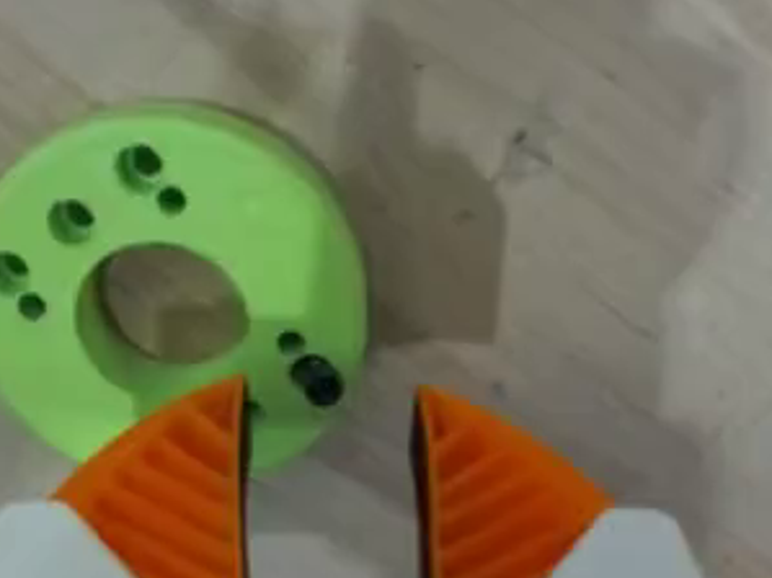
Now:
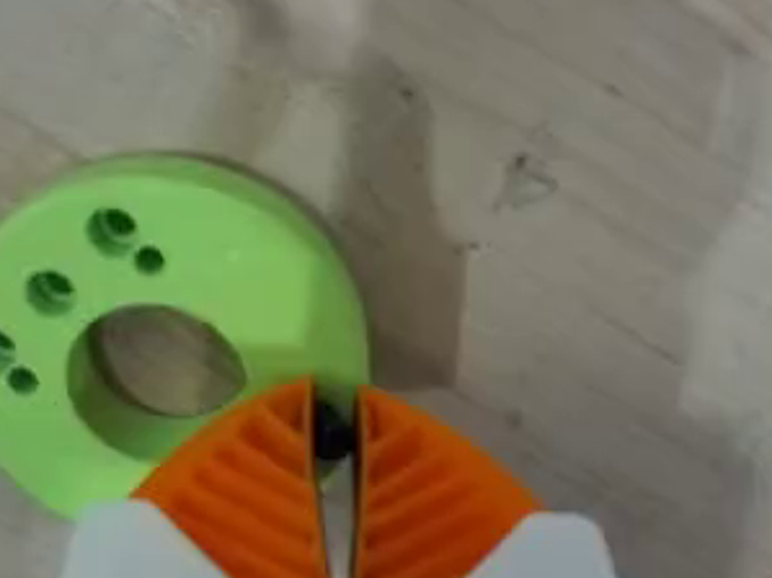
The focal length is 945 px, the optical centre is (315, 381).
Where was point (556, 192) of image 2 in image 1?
[551, 169]
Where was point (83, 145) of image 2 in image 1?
[106, 96]
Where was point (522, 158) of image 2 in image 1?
[522, 135]
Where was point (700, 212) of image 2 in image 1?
[683, 196]
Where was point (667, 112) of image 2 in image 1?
[658, 99]
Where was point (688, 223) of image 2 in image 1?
[671, 206]
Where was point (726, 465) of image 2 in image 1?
[693, 441]
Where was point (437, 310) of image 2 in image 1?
[432, 277]
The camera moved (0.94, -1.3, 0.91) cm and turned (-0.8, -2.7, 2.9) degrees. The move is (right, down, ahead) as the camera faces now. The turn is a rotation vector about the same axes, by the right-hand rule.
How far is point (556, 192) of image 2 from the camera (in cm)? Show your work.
Same point in image 1: (551, 169)
Lens distortion: small
With the camera's turn undone = (551, 169) rotated by (0.8, 2.7, -2.9) degrees = (588, 139)
Disparity in y = 139 - 192 = -53 px
Pixels from centre = 139 - 381 = -242 px
Depth = (focal length * move down - pixels from centre * move ahead) / disparity = (945 * (-1.3) - (-242) * 0.91) / (-53) = (-1228.5 - (-220.22)) / (-53) = -1008.28 / (-53) = 19.0 cm
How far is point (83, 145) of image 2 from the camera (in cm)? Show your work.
Same point in image 1: (106, 96)
Lens distortion: small
With the camera's turn undone = (106, 96) rotated by (0.8, 2.7, -2.9) degrees = (137, 94)
Disparity in x = 137 - 83 = 54 px
Pixels from centre = 137 - 315 = -178 px
Depth = (focal length * move right - pixels from centre * move ahead) / disparity = (945 * 0.94 - (-178) * 0.91) / 54 = (888.3 - (-161.98)) / 54 = 1050.28 / 54 = 19.4 cm
